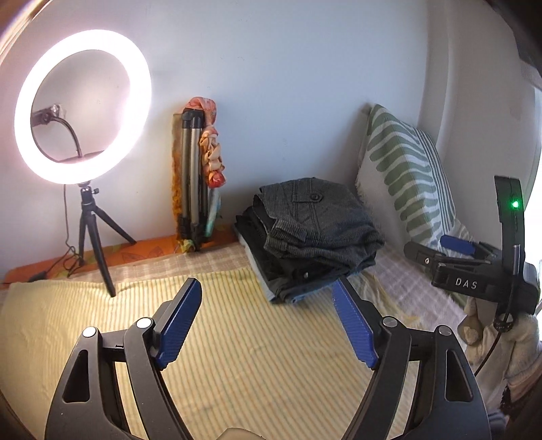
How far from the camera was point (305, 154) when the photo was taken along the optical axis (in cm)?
55.5

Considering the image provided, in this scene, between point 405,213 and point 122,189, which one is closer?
point 122,189

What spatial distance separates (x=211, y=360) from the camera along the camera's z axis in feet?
0.802

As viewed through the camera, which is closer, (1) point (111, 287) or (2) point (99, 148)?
(2) point (99, 148)

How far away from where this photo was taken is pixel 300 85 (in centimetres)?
42.5

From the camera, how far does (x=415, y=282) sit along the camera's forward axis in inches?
17.01

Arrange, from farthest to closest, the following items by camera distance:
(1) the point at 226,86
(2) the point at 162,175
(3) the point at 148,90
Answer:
(2) the point at 162,175 → (1) the point at 226,86 → (3) the point at 148,90

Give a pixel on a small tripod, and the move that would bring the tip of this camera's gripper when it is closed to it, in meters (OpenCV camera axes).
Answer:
(90,219), offset (-0.321, -0.045, 0.146)

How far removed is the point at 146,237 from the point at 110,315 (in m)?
0.228

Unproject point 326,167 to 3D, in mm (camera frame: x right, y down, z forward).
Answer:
(187, -183, 623)

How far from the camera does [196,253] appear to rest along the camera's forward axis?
433 mm

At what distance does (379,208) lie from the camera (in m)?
0.597

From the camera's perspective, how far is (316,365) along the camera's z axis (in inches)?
9.94

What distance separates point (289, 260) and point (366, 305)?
232 millimetres

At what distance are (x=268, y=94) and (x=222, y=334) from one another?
1.591ft

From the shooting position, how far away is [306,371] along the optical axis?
244 mm

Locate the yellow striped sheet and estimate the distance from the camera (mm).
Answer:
[210,338], 275 mm

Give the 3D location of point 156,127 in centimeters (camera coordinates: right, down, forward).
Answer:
(-21.6, -19.0, 33.0)

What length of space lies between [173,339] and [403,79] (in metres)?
1.009
